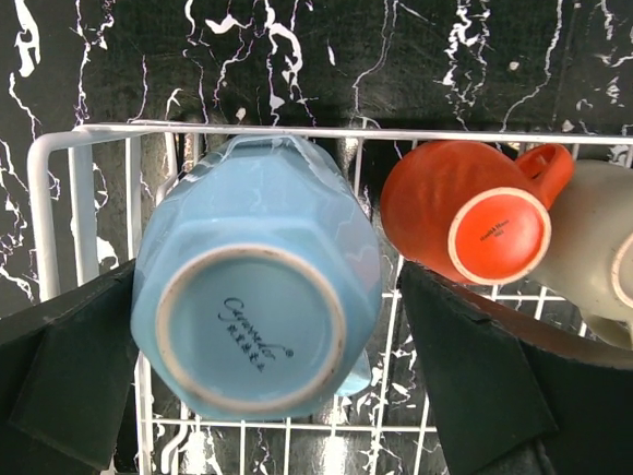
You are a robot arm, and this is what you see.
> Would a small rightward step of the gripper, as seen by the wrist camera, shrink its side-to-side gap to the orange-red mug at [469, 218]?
yes
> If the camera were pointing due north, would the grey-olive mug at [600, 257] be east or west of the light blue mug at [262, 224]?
east
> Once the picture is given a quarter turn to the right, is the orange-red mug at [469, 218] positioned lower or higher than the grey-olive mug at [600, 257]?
higher
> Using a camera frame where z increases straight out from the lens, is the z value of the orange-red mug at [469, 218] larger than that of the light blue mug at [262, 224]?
yes
